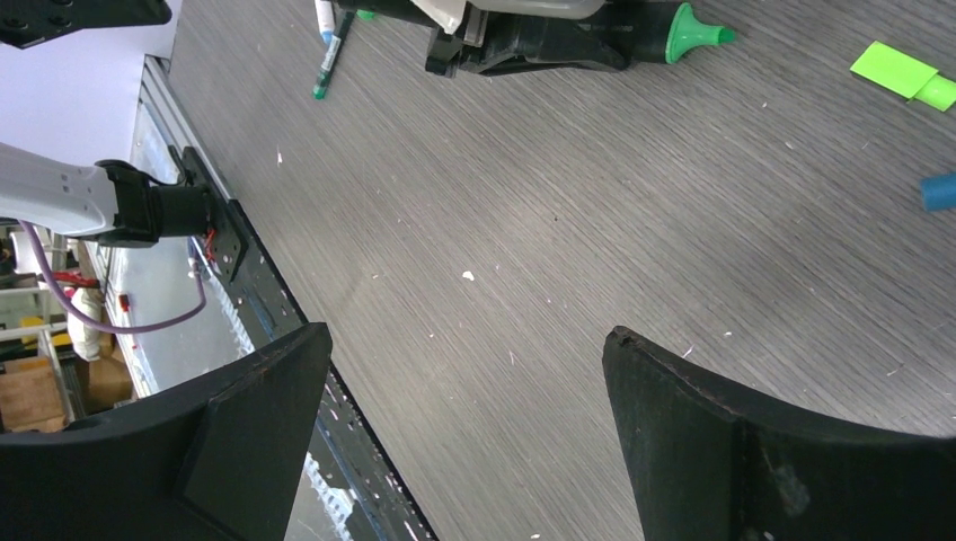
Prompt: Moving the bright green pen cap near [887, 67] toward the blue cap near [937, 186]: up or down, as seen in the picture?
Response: Down.

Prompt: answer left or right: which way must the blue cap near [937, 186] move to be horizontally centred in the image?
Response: Left.

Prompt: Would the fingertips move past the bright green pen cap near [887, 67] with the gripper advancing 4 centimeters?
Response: Nope.

